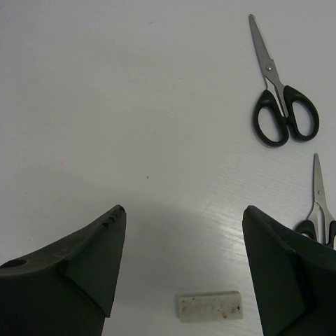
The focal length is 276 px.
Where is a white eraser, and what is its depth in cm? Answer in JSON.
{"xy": [210, 306], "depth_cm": 23.2}
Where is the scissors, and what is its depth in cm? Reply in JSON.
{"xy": [283, 113], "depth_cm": 27.5}
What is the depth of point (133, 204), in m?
0.263
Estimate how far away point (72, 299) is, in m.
0.079
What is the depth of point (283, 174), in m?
0.266
